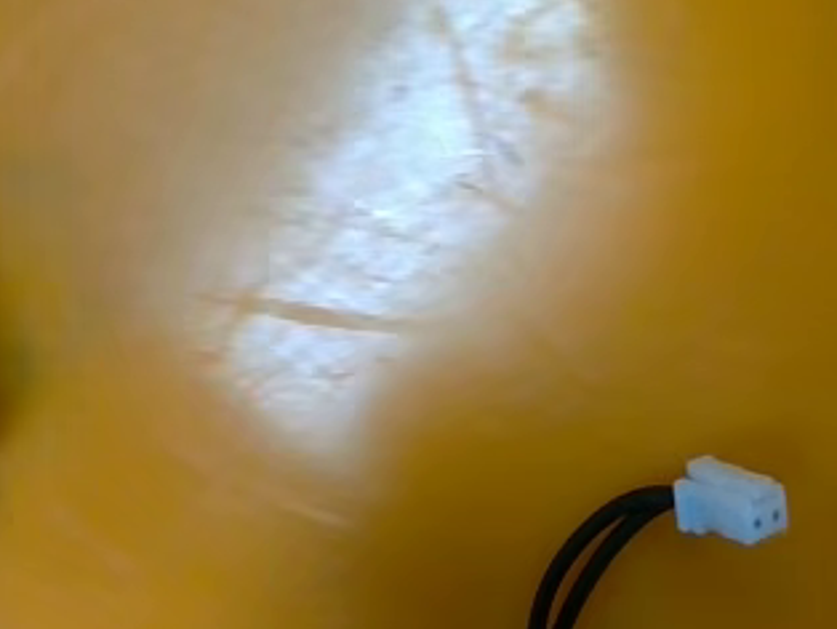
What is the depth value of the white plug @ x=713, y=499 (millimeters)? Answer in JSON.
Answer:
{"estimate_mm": 92}
